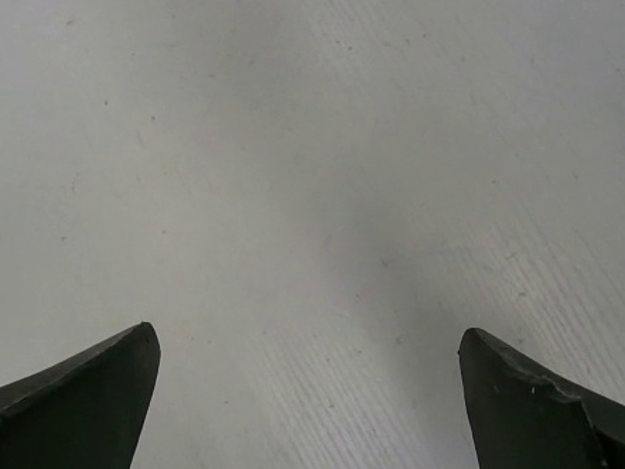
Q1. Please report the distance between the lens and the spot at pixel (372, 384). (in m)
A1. 0.275 meters

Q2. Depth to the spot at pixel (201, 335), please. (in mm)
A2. 310 millimeters

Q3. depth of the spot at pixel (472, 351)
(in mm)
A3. 138 millimeters

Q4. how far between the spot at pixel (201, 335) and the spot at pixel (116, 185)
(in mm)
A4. 110 millimeters

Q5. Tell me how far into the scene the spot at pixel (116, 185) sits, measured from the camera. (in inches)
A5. 13.6 inches

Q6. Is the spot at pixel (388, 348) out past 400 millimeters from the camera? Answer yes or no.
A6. No

